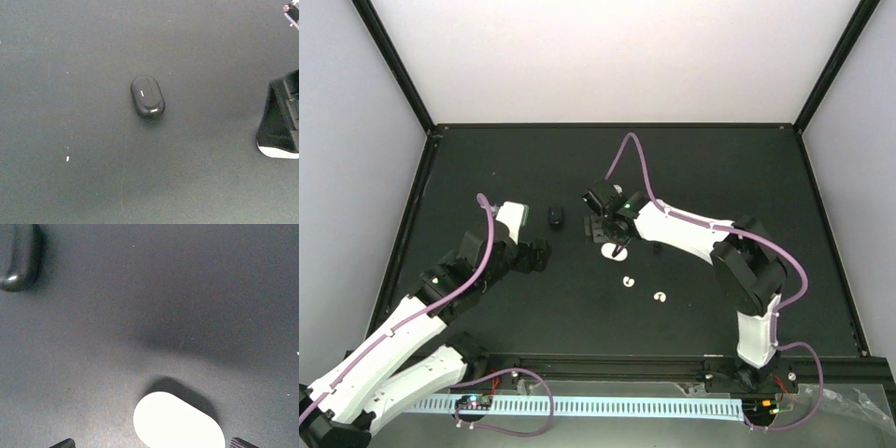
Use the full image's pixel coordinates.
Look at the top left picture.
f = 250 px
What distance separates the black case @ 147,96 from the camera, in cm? 32.9 centimetres
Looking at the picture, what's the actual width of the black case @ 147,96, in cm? 3.9 centimetres
